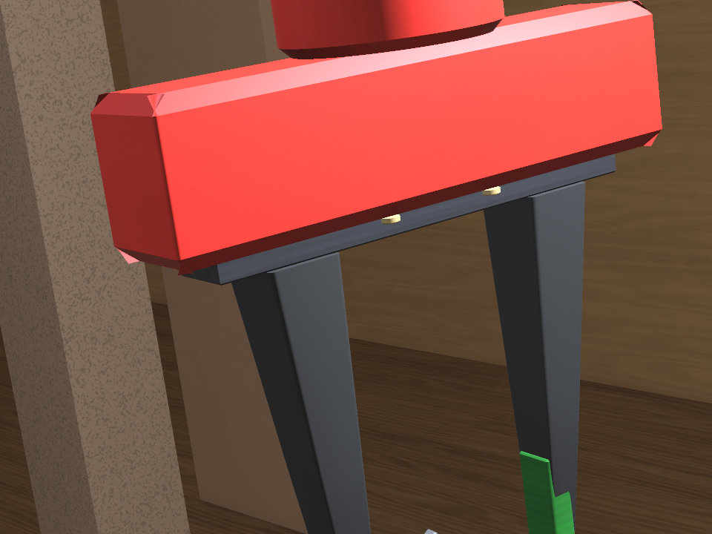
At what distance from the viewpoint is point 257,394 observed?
8.914 feet

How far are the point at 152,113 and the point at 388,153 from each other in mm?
65

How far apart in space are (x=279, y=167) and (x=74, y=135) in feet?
5.031

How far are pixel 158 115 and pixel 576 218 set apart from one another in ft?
0.453

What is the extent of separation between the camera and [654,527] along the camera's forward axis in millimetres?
2545

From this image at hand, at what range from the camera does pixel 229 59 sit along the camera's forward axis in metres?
2.524

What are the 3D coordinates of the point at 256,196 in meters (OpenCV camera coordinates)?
(-0.023, -0.017, 0.327)

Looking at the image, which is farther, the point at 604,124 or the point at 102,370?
the point at 102,370

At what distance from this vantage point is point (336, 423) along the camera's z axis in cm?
35.8

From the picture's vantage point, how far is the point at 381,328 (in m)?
3.943

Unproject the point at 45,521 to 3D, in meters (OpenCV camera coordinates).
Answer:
(-0.441, 0.362, 1.992)

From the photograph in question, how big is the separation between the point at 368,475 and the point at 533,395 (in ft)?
8.556

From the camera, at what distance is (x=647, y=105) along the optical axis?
39.9 cm

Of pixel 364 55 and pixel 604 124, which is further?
pixel 604 124

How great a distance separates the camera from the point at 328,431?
35.7 centimetres

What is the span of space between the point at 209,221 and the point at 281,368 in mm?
50

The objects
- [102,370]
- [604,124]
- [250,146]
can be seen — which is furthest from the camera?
[102,370]

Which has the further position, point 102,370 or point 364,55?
point 102,370

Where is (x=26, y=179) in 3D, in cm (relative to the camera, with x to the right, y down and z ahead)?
(-42.2, -11.1, 179.2)

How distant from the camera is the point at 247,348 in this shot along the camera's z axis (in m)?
2.705

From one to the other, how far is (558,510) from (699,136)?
2682 millimetres

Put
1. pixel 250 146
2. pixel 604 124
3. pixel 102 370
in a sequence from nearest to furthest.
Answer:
pixel 250 146 < pixel 604 124 < pixel 102 370

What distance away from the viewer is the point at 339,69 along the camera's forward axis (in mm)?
339
